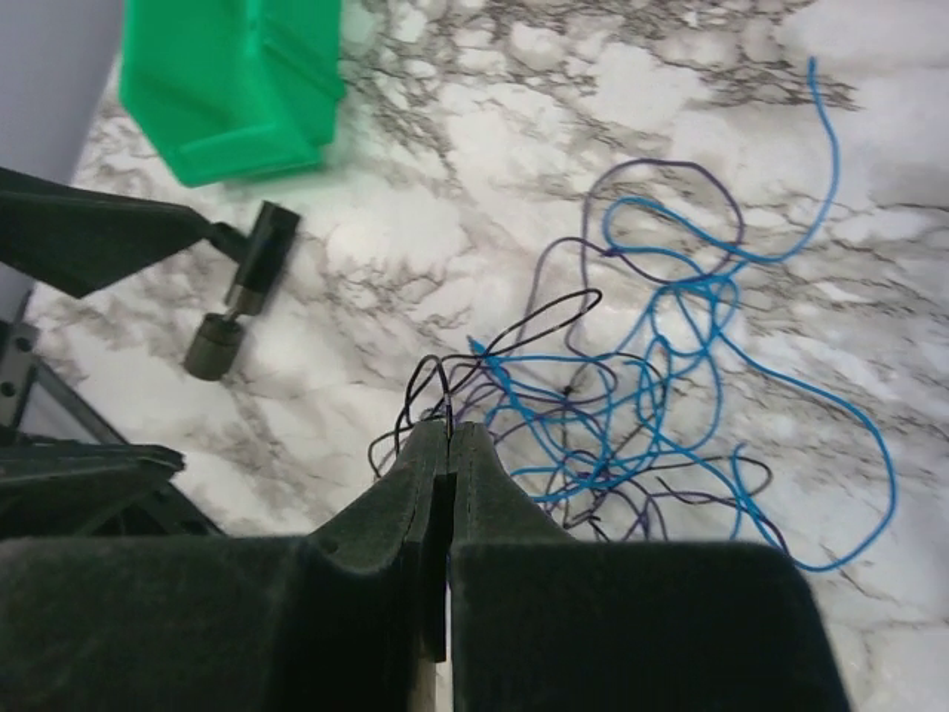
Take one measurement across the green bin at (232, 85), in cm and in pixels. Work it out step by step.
True size: about 13.6 cm
Edge pixels: (120, 92), (343, 92)
Size in pixels = 343 - 120 = 223 px
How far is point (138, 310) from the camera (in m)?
0.461
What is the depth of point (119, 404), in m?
0.463
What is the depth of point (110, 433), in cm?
46.5
